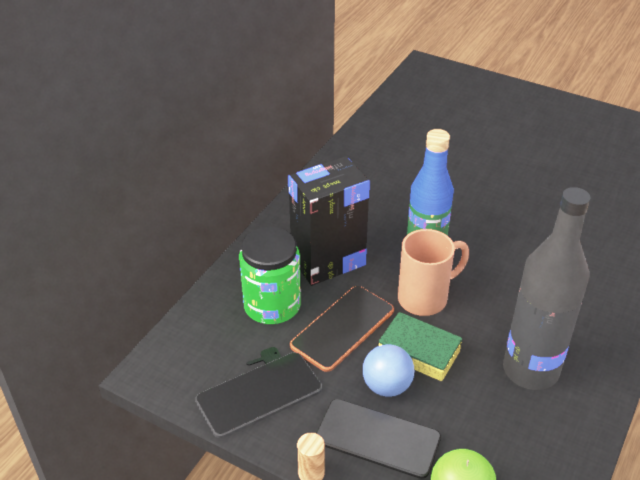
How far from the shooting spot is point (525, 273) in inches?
40.33

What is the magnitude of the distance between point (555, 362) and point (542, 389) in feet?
0.176

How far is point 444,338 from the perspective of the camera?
115.0 cm

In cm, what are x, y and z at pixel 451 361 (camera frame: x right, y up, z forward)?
(17.6, -16.3, 114.0)

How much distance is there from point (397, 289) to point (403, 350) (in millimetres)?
175

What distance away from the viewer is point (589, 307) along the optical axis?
122.9 centimetres

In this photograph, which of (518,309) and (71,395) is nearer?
(518,309)

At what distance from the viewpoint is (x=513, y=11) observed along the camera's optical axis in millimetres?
3581

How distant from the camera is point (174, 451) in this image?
1850mm

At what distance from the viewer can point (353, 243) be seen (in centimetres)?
124.9

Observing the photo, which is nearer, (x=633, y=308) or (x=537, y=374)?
(x=537, y=374)

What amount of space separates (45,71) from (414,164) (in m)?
0.643

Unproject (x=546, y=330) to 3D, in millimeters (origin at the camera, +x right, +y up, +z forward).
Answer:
(278, -111, 1042)

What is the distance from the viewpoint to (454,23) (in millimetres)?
3507

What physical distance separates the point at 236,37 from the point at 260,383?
2.211 ft

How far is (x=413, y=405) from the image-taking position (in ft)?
3.621

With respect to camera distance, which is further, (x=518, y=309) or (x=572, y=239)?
(x=518, y=309)
